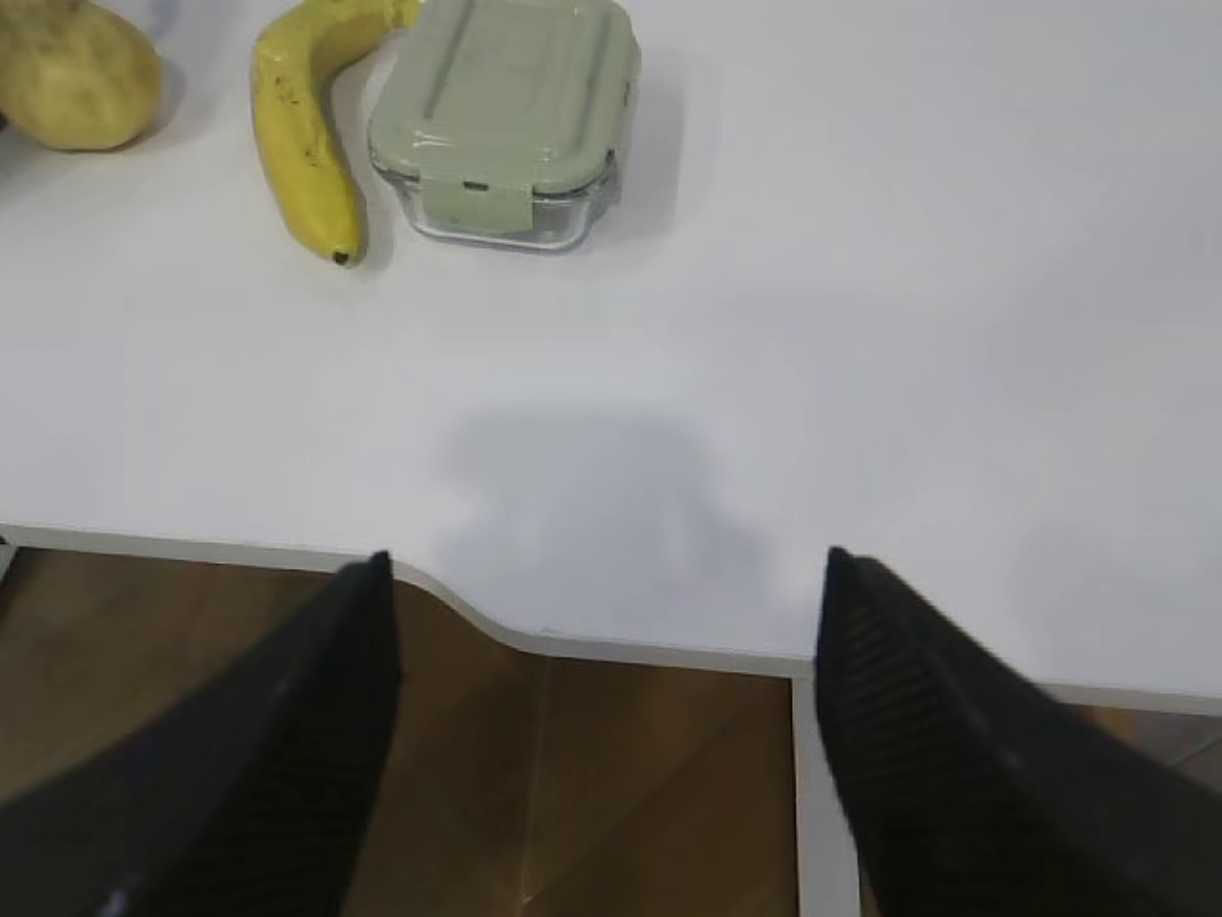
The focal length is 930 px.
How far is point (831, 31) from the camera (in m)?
0.555
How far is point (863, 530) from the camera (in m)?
0.366
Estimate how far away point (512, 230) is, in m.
0.421
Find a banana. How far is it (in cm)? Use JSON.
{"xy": [304, 134], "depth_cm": 42.6}
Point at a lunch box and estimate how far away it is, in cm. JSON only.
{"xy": [506, 115], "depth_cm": 40.3}
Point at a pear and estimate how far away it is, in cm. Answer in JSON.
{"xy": [75, 71], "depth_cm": 42.3}
